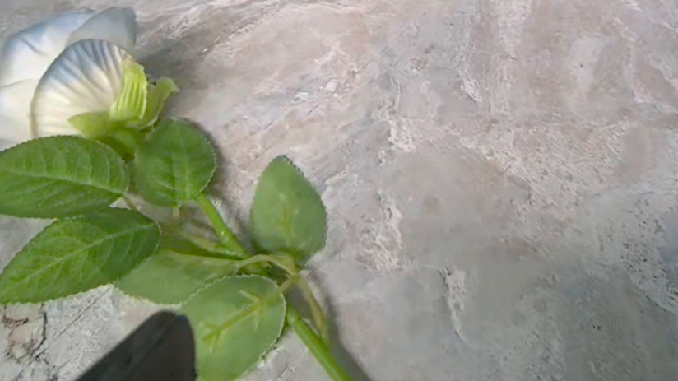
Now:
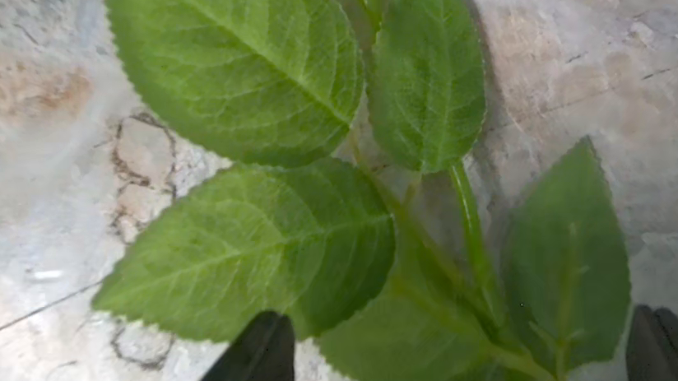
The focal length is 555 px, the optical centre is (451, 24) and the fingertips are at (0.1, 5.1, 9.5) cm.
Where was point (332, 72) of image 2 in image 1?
[107, 174]
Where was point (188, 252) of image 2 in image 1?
[32, 266]
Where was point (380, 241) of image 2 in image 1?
[149, 234]
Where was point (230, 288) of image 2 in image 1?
[59, 274]
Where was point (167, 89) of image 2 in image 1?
[12, 205]
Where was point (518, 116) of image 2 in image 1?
[243, 167]
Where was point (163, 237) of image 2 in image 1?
[18, 264]
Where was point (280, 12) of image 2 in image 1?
[72, 159]
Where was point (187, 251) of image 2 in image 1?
[32, 266]
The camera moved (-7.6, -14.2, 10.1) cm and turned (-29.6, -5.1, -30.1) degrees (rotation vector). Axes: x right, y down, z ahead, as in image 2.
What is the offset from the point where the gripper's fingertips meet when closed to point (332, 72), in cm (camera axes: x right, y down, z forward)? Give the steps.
Match in image 1: (107, 174)
Lens distortion: small
Without the rotation = (107, 174) rotated by (29.6, 5.1, 30.1) degrees = (195, -295)
Disparity in y = -295 - 72 = -367 px
Pixels from centre = -295 - 24 = -319 px
Depth = (focal length * move down - pixels from centre * move ahead) / disparity = (555 * (-14.2) - (-319) * 10.1) / (-367) = (-7881 - (-3221.9)) / (-367) = -4659.1 / (-367) = 12.7 cm
Right of the camera = (x - centre x) * depth / focal length = (332 - 451) * 12.7 / 555 = -2.7 cm
Down from the camera = (y - centre y) * depth / focal length = (72 - 24) * 12.7 / 555 = 1.1 cm
From the fingertips = (right, down, depth) - fingertips = (-2.7, 1.1, 12.7) - (0.1, 5.1, 9.5) = (-2.8, -4.0, 3.2) cm
Would the fingertips close on that exact spot? no
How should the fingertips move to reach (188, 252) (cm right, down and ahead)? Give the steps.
Match in image 1: (32, 266)
Lens distortion: small
Without the rotation = (32, 266) rotated by (29.6, 5.1, 30.1) degrees = (111, -243)
Disparity in y = -243 - 252 = -495 px
Pixels from centre = -243 - 24 = -267 px
Depth = (focal length * move down - pixels from centre * move ahead) / disparity = (555 * (-14.2) - (-267) * 10.1) / (-495) = (-7881 - (-2696.7)) / (-495) = -5184.3 / (-495) = 10.5 cm
Right of the camera: about -5.0 cm
Down from the camera: about 4.0 cm
From the fingertips = (right, down, depth) - fingertips = (-5.0, 4.0, 10.5) - (0.1, 5.1, 9.5) = (-5.1, -1.1, 1.0) cm
Would the fingertips close on that exact spot? no
